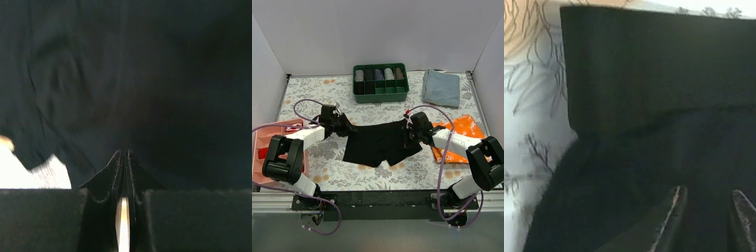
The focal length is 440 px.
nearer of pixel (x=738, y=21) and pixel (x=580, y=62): Pixel (x=580, y=62)
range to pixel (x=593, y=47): 153 mm
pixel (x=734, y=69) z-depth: 191 mm
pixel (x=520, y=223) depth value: 166 mm
